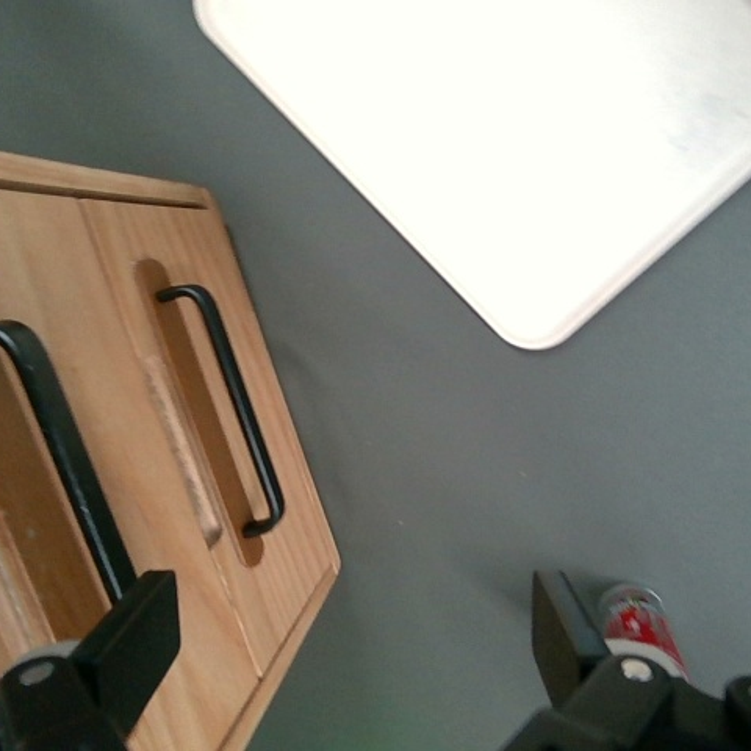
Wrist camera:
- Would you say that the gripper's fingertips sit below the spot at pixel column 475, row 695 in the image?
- No.
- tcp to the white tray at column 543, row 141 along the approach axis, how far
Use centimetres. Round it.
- Around 30 centimetres to go.
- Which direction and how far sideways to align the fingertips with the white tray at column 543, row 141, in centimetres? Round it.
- Around 12 centimetres to the right.
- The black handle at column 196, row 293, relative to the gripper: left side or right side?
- It's left for the black handle at column 196, row 293.
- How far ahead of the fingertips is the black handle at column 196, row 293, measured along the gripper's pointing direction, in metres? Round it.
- Something like 0.23 metres.
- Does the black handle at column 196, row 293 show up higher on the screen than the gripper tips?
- Yes.
